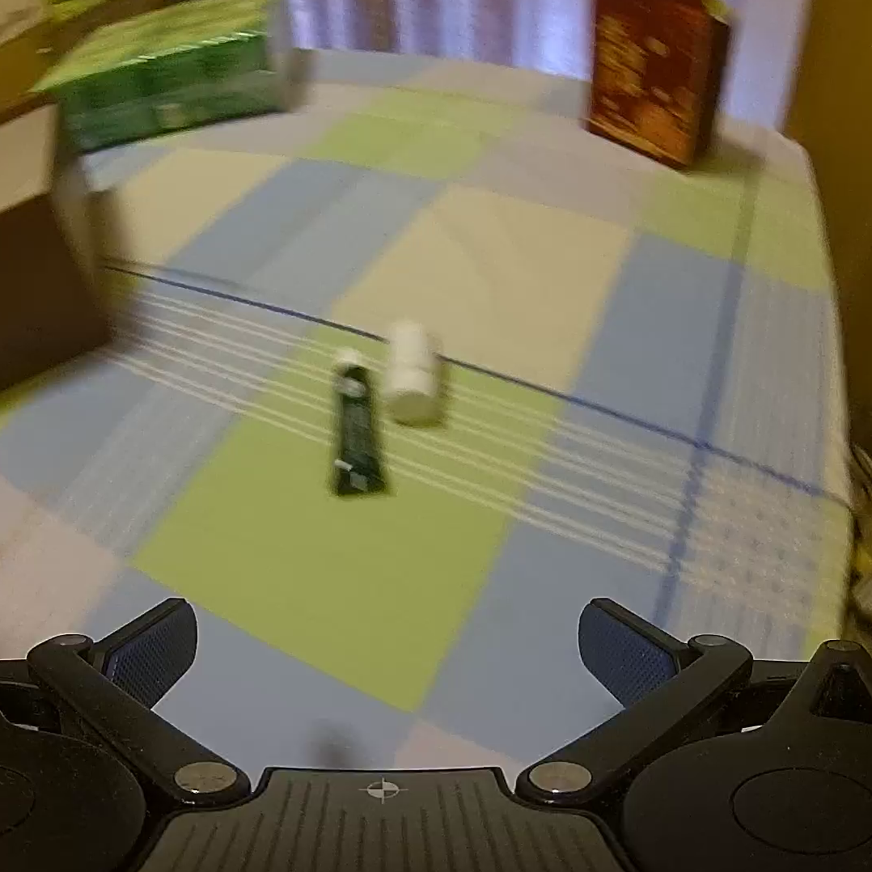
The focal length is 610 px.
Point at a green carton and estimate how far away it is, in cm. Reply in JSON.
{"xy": [174, 72], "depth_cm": 47.5}
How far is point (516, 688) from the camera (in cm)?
22.1
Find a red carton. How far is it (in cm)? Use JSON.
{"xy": [654, 51], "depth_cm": 35.4}
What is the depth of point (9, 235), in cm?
28.0
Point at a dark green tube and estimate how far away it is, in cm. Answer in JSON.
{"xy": [357, 428], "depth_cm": 29.0}
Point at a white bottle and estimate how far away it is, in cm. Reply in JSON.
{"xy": [415, 370], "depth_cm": 29.1}
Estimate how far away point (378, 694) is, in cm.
22.4
